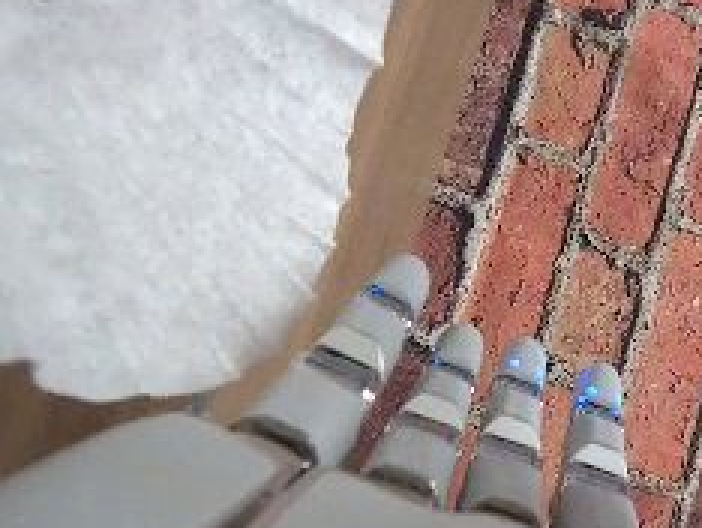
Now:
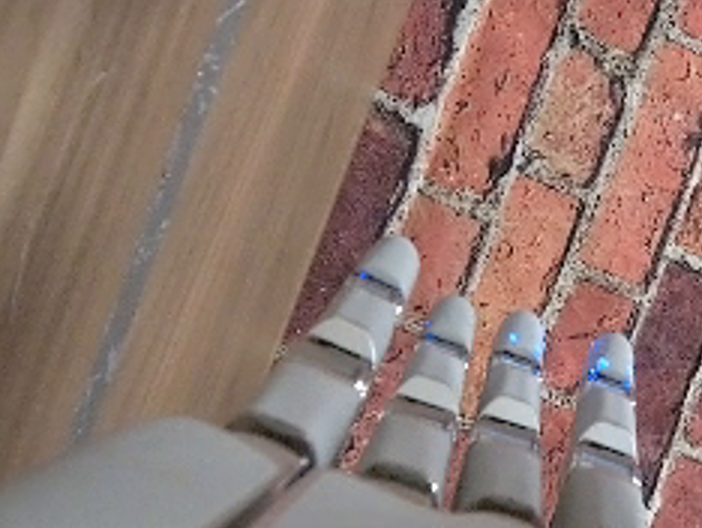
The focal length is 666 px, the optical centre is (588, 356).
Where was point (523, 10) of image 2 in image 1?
[531, 221]
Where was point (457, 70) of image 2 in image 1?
[470, 288]
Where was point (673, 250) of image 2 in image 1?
out of view
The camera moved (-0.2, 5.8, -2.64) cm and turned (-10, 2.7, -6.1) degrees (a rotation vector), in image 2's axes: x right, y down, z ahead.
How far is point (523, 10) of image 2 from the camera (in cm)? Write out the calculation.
Match in image 1: (531, 221)
Lens distortion: small, but non-square pixels can throw off triangulation
Estimated depth ≈ 51.4 cm
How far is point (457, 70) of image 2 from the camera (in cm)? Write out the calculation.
Match in image 1: (470, 288)
Lens distortion: small, but non-square pixels can throw off triangulation
Estimated depth ≈ 51.1 cm
